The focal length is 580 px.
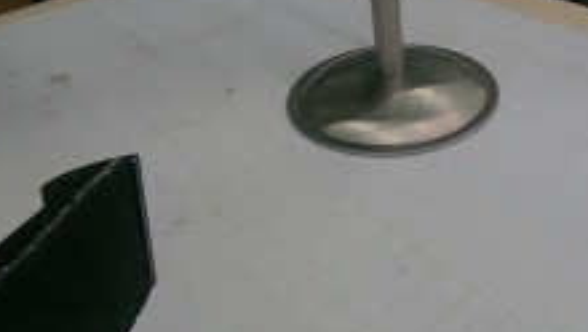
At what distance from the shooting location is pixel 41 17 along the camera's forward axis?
0.63 meters

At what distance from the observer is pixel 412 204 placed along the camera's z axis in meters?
0.31

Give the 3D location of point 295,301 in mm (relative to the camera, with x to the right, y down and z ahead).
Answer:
(1, 63, 274)

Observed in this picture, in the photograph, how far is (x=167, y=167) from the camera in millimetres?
378

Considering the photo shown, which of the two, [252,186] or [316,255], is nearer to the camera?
[316,255]

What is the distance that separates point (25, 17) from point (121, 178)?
2.044 feet

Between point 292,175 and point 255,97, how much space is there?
0.10m

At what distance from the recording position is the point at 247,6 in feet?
1.90

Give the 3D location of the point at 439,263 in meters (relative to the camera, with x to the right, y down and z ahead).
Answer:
(0.071, 0.047, 0.277)

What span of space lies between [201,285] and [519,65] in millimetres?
277

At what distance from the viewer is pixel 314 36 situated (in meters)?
0.50

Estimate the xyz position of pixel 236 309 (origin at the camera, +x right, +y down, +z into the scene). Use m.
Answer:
(-0.026, 0.066, 0.276)

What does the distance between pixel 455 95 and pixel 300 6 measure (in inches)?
9.11

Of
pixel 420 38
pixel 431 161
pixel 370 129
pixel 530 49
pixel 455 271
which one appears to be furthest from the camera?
pixel 420 38

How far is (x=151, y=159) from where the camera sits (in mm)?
388

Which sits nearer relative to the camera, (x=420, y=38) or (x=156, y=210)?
(x=156, y=210)

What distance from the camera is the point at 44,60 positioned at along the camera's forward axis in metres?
0.54

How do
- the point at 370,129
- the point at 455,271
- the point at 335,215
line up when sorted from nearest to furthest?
the point at 455,271, the point at 335,215, the point at 370,129

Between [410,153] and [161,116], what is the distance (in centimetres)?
18.6

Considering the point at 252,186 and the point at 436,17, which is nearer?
the point at 252,186

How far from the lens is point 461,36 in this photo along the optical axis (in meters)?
0.46

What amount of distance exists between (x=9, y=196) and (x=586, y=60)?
0.40 metres

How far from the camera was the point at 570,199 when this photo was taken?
11.61 inches
